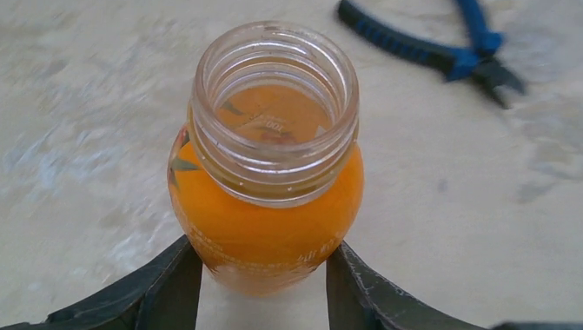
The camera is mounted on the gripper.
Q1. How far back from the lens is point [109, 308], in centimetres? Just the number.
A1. 7.6

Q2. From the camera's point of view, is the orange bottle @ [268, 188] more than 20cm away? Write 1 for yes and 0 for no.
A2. 0

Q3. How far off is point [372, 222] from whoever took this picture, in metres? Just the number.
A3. 0.235

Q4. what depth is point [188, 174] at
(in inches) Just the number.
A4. 4.0

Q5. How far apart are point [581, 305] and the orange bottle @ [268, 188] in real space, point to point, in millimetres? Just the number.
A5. 243

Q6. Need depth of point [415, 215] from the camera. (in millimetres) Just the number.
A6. 240

